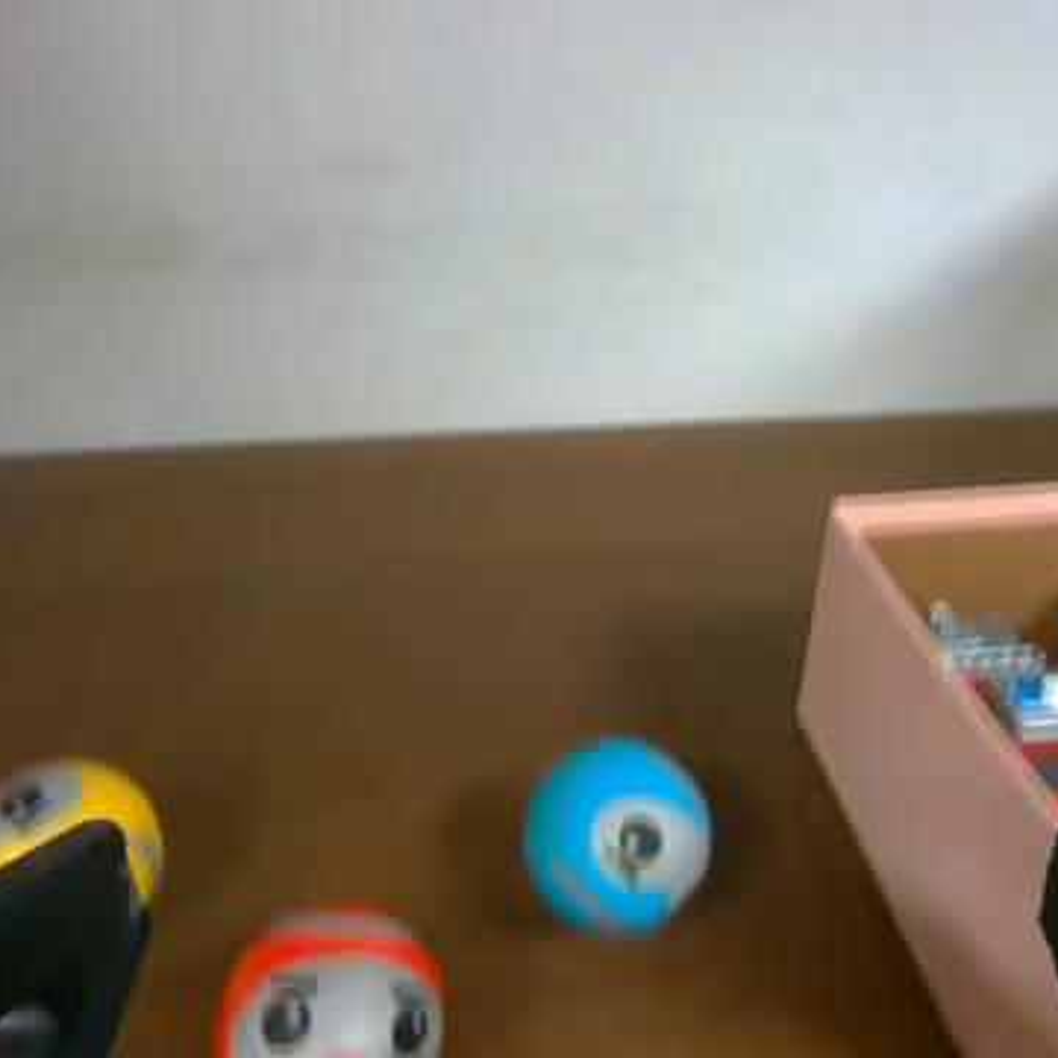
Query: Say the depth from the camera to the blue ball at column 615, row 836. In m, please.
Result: 0.280 metres
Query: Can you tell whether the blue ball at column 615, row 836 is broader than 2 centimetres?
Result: yes
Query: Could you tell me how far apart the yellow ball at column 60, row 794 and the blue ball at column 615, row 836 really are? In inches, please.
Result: 6.5 inches
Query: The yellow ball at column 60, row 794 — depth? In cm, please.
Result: 28.1 centimetres
